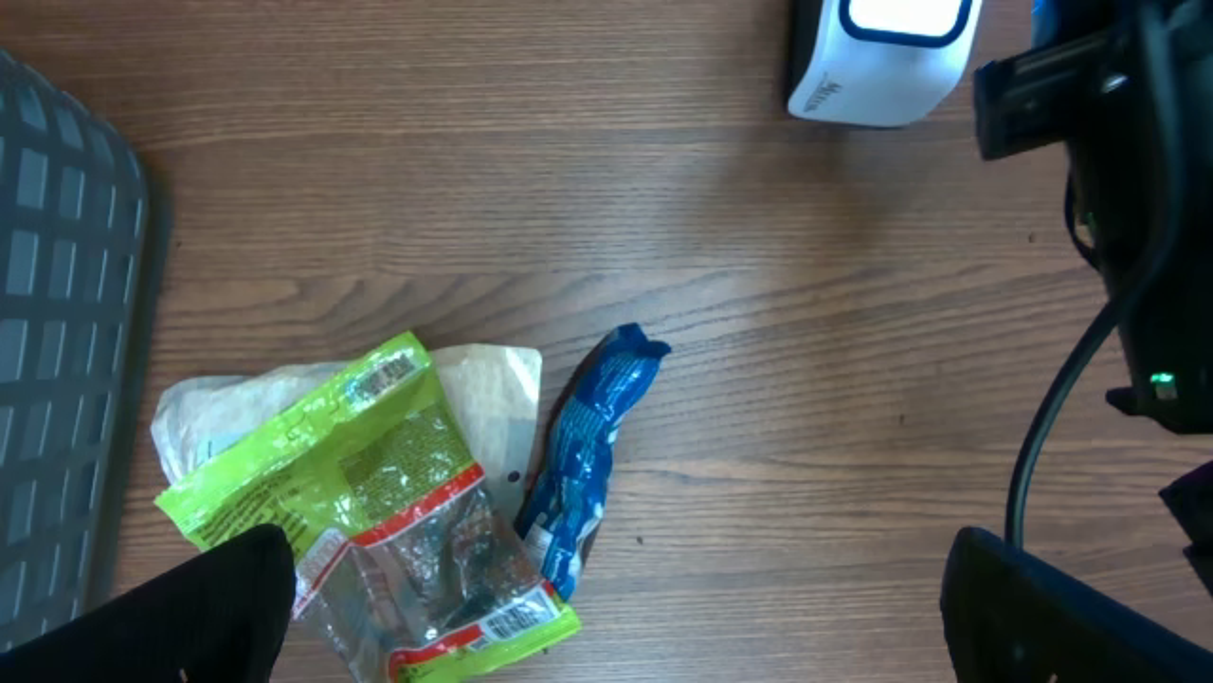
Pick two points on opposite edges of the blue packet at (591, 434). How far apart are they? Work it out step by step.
Real span ≈ 15.2 cm
Endpoints: (539, 569), (635, 325)
Span in the image = √((635 − 539)² + (569 − 325)²) = 262 px
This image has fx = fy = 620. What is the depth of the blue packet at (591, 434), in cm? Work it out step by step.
Distance = focal length × real span / span in the image = 620 × 15.2 / 262 = 36.0 cm
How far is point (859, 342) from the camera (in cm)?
40.0
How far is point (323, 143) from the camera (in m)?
0.378
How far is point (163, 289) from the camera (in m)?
0.371
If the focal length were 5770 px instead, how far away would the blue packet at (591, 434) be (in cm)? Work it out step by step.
Distance = focal length × real span / span in the image = 5770 × 15.2 / 262 = 334.7 cm
